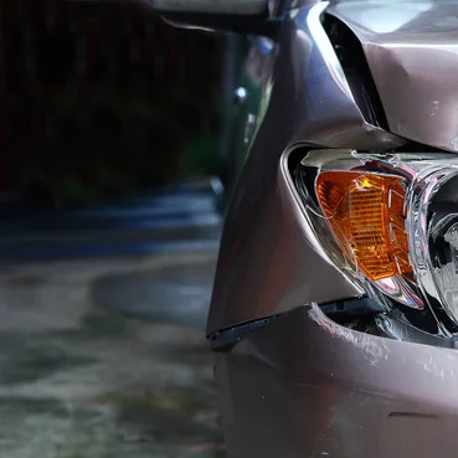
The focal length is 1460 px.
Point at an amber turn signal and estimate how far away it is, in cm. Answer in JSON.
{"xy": [368, 220], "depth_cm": 162.1}
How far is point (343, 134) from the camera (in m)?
1.631
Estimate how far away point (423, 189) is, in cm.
160.0
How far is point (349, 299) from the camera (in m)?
1.568
